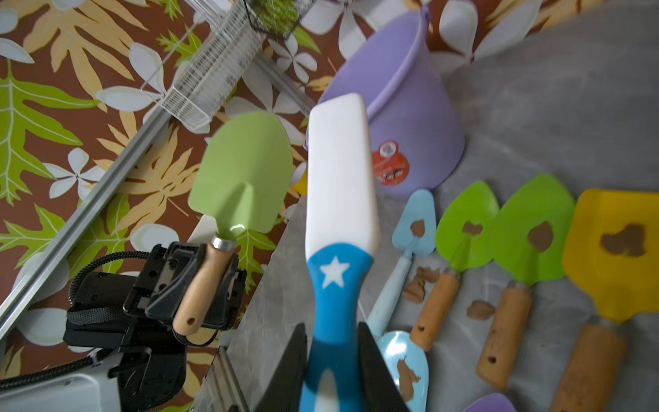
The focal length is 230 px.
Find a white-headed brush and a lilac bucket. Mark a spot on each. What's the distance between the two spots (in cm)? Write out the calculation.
White-headed brush: pixel (338, 171), depth ≈ 11.2 cm
Lilac bucket: pixel (409, 117), depth ≈ 27.7 cm
Offset across the image ≈ 12.4 cm
Depth offset = 27.7 - 11.2 = 16.5 cm
Distance = sqrt(offset across the image^2 + depth offset^2) = sqrt(12.4^2 + 16.5^2) = 20.6 cm
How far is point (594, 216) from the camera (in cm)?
20.1
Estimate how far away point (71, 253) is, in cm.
47.6
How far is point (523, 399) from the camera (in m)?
0.191
